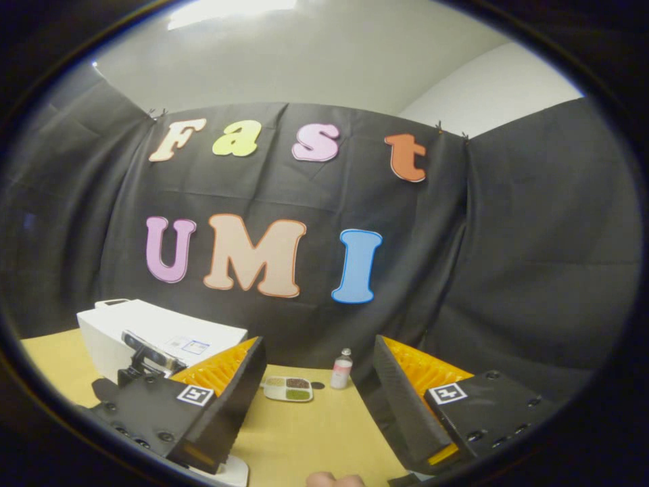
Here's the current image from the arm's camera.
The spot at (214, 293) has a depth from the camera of 29.1 inches.
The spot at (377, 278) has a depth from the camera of 31.9 inches.
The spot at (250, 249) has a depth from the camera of 30.0 inches.
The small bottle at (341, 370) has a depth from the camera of 24.4 inches.
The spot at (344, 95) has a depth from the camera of 64.1 inches.
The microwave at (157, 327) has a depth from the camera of 15.6 inches.
